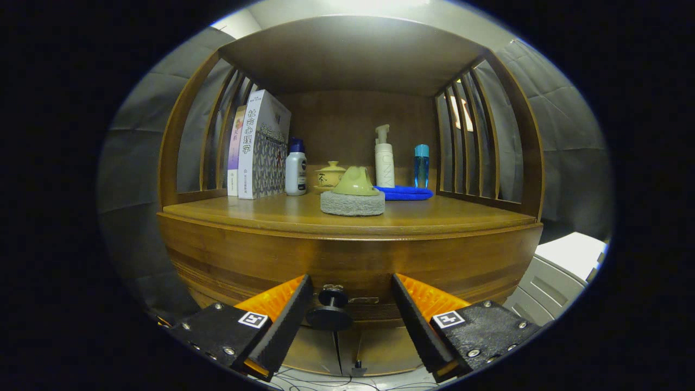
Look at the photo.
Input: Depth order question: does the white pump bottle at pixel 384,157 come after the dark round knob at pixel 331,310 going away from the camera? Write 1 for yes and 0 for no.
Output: 1
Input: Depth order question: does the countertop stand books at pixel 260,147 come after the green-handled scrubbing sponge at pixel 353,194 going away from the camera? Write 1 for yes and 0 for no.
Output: 1
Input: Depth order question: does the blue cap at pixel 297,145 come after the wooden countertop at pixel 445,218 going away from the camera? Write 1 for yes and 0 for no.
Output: 1
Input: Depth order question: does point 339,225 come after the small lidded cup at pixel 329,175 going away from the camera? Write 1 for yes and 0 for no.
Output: 0
